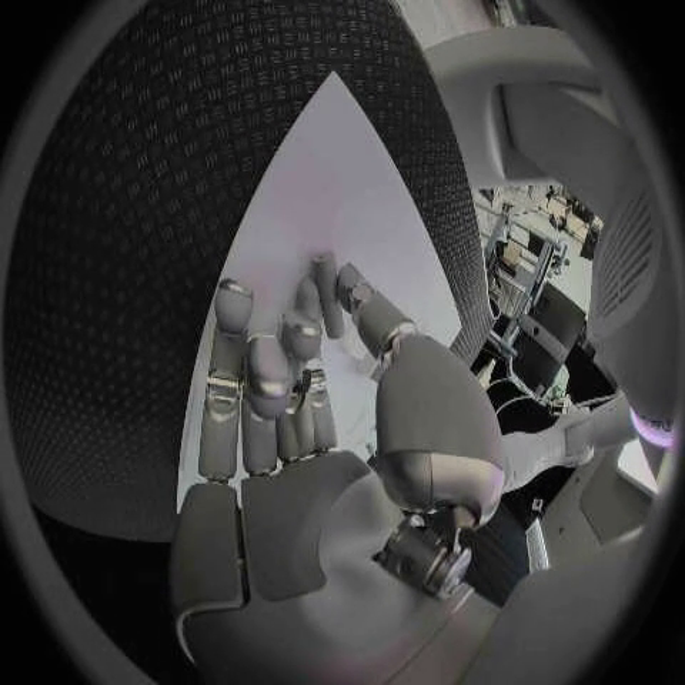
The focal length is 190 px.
| 3D distance between the spot at (468, 341) and the spot at (320, 181) | 491 mm |
| estimated depth of the spot at (194, 354) | 109 mm |
| range to the spot at (226, 149) | 69 mm |
| closer to camera (the spot at (206, 160) vs the spot at (320, 181)) | The spot at (206, 160) |
| the spot at (468, 341) distance to camera | 432 mm |
